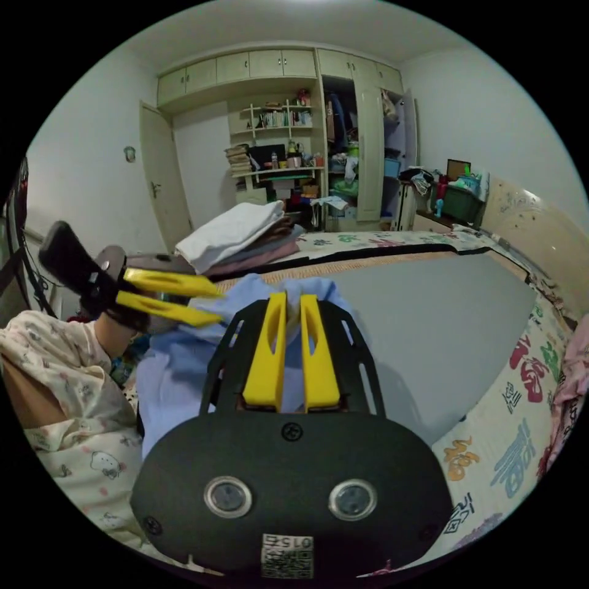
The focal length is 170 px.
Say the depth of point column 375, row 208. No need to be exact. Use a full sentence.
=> Relative to the camera, point column 375, row 208 sits at a depth of 11 feet.
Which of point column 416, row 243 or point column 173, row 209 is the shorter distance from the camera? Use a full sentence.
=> Comparing point column 416, row 243 and point column 173, row 209, the smaller distance from the camera belongs to point column 416, row 243.
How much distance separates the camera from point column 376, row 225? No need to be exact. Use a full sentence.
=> Point column 376, row 225 is at a depth of 12 feet.
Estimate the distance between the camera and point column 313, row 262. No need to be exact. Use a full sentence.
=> The camera depth at point column 313, row 262 is 3 feet.
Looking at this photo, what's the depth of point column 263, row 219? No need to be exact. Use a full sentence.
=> The camera depth at point column 263, row 219 is 3 feet.
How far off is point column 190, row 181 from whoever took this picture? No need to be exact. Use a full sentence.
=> Measured from the camera, point column 190, row 181 is 10 feet away.
